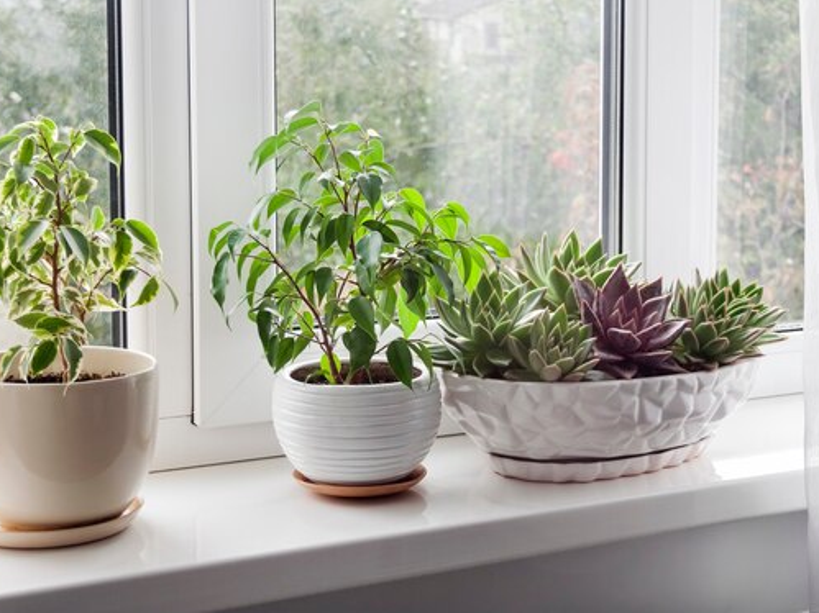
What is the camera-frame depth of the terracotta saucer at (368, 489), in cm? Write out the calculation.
Edge pixels: (295, 480), (426, 474)
Physical span parallel to the image plane: about 12.9 cm
Span in pixels = sqrt((426 - 295)^2 + (480 - 474)^2) = 131 px
Focal length: about 1120 px
Distance from the camera = focal length * physical span / span in pixels = 1120 * 12.9 / 131 = 110.3 cm
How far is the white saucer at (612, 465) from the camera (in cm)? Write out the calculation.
Edge pixels: (491, 467), (703, 451)
Physical span parallel to the image plane: about 22.0 cm
Span in pixels = sqrt((703 - 491)^2 + (467 - 451)^2) = 213 px
Distance from the camera = focal length * physical span / span in pixels = 1120 * 22.0 / 213 = 115.7 cm
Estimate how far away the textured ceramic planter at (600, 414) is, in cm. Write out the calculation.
Edge pixels: (442, 404), (752, 388)
Physical span parallel to the image plane: about 31.3 cm
Span in pixels = sqrt((752 - 442)^2 + (404 - 388)^2) = 310 px
Distance from the camera = focal length * physical span / span in pixels = 1120 * 31.3 / 310 = 113.1 cm
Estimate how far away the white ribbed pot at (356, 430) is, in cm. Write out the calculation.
Edge pixels: (272, 422), (441, 422)
Physical span parallel to the image plane: about 16.1 cm
Span in pixels = 441 - 272 = 169 px
Distance from the camera = focal length * physical span / span in pixels = 1120 * 16.1 / 169 = 106.7 cm
